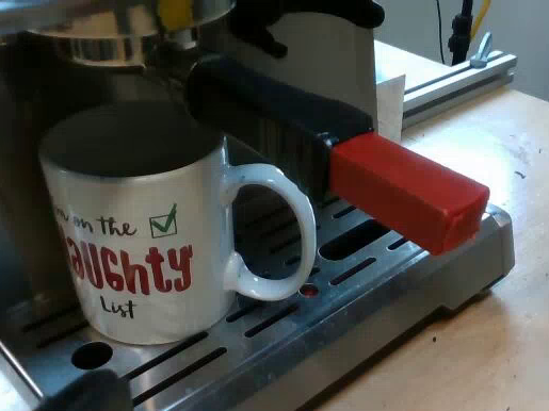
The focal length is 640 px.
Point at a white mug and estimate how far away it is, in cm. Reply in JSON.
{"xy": [143, 185], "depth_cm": 26.7}
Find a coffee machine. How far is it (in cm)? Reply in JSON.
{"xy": [209, 393], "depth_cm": 29.7}
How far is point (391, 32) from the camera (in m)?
1.621
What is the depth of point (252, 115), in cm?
21.4
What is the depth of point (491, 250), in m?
0.417
